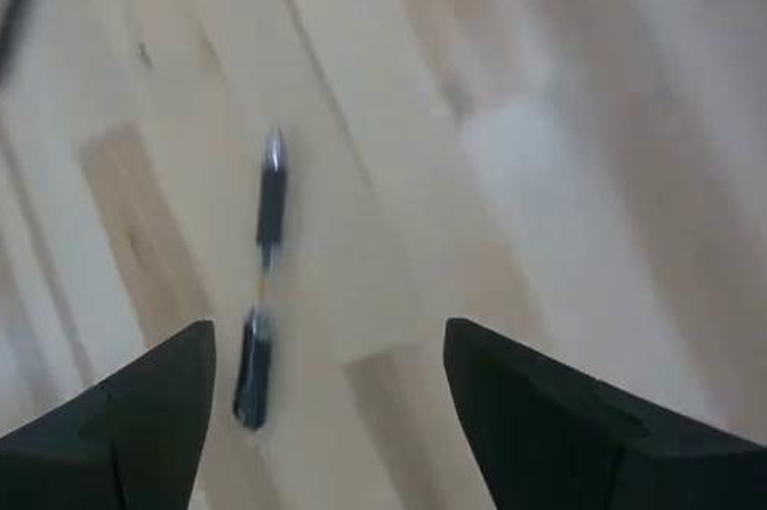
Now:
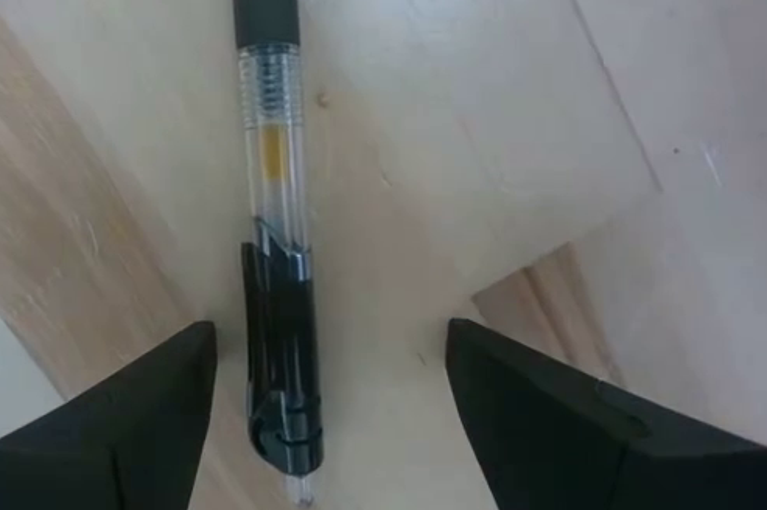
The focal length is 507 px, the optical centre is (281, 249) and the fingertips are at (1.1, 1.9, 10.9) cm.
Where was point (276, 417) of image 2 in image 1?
[243, 400]
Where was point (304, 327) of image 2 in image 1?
[263, 361]
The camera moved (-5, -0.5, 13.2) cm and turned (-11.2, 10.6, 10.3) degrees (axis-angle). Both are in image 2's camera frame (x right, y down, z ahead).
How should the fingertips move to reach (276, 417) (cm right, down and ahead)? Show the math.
Same point in image 1: (243, 400)
Lens distortion: small
Corrected for the turn = (243, 400) rotated by (11.2, -10.6, -10.3) degrees = (169, 312)
Parallax in x = 169 - 276 = -107 px
Pixels from centre = 169 - 281 = -112 px
Depth = (focal length · move right - pixels from centre · move ahead) / parallax = (507 · (-5) - (-112) · 13.2) / (-107) = (-2535 - (-1478.4)) / (-107) = -1056.6 / (-107) = 9.9 cm
Right of the camera = (x - centre x) · depth / focal length = (276 - 281) · 9.9 / 507 = -0.1 cm
Down from the camera = (y - centre y) · depth / focal length = (417 - 249) · 9.9 / 507 = 3.3 cm
From the fingertips = (right, down, depth) - fingertips = (-0.1, 3.3, 9.9) - (1.1, 1.9, 10.9) = (-1.2, 1.4, -1.0) cm
Between the fingers? maybe
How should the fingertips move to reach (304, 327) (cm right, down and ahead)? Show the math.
Same point in image 1: (263, 361)
Lens distortion: small
Corrected for the turn = (263, 361) rotated by (11.2, -10.6, -10.3) degrees = (181, 271)
Parallax in x = 181 - 304 = -123 px
Pixels from centre = 181 - 281 = -100 px
Depth = (focal length · move right - pixels from centre · move ahead) / parallax = (507 · (-5) - (-100) · 13.2) / (-123) = (-2535 - (-1320)) / (-123) = -1215 / (-123) = 9.9 cm
Right of the camera = (x - centre x) · depth / focal length = (304 - 281) · 9.9 / 507 = 0.4 cm
Down from the camera = (y - centre y) · depth / focal length = (327 - 249) · 9.9 / 507 = 1.5 cm
From the fingertips = (right, down, depth) - fingertips = (0.4, 1.5, 9.9) - (1.1, 1.9, 10.9) = (-0.7, -0.4, -1.0) cm
Between the fingers? yes
